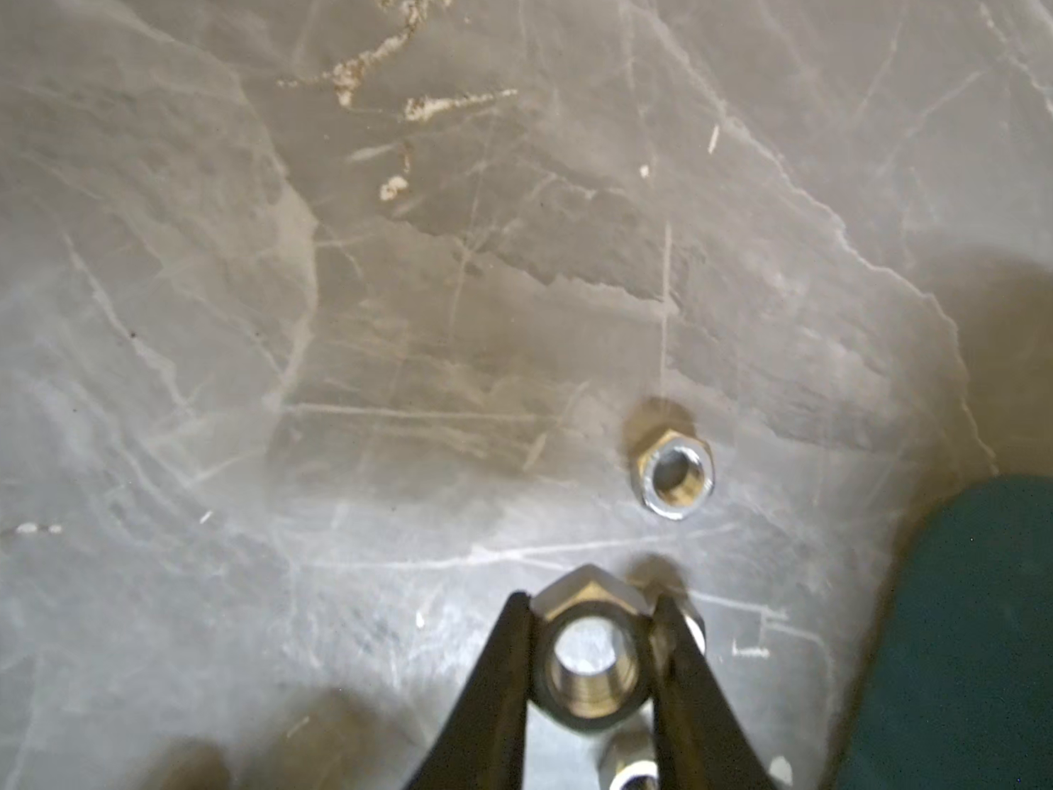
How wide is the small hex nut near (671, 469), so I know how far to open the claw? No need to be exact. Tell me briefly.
Probably around 2 cm.
